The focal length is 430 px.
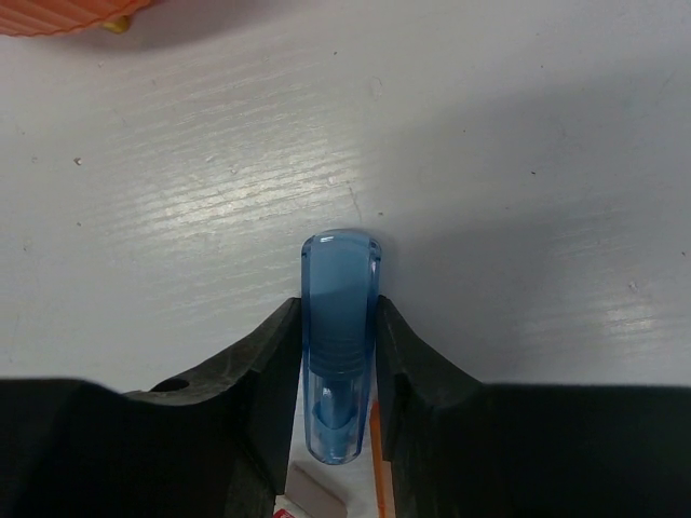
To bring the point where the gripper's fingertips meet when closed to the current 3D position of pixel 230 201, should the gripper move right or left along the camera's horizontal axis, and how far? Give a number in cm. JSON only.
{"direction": "left", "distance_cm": 3.8}

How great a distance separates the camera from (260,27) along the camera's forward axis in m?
0.138

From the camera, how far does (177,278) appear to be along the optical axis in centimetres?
15.5

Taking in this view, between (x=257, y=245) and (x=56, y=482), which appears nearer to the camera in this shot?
(x=56, y=482)

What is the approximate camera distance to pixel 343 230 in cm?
14.5

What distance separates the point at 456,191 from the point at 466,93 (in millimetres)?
32

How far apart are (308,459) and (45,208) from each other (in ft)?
0.446

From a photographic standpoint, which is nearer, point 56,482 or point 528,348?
point 56,482

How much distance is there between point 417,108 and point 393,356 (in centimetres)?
8.4

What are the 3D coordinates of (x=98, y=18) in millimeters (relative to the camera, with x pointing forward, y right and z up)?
(115, -70, 65)

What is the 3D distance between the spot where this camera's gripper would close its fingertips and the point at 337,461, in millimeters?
56

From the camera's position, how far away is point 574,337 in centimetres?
14.6

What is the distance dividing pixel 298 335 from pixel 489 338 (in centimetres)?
6.7

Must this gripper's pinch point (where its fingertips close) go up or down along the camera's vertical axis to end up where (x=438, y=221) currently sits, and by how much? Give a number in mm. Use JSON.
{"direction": "up", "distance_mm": 31}

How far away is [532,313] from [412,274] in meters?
0.044

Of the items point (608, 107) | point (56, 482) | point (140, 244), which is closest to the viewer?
point (56, 482)

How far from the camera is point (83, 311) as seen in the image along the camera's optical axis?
16.1cm

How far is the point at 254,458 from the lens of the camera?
0.083 metres

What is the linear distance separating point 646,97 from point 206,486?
157 mm

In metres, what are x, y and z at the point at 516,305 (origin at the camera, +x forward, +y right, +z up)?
(0.146, 0.056, -0.017)

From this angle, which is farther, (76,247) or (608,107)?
(76,247)

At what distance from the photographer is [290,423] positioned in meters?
0.125

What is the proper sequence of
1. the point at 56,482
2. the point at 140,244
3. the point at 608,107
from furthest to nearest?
the point at 140,244, the point at 608,107, the point at 56,482

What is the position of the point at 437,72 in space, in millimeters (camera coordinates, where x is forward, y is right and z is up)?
(136, 27, 59)

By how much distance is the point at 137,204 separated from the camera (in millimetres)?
152

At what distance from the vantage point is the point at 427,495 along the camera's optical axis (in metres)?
0.063

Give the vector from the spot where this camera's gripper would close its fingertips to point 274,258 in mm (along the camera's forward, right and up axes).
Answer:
(1, -23, 18)
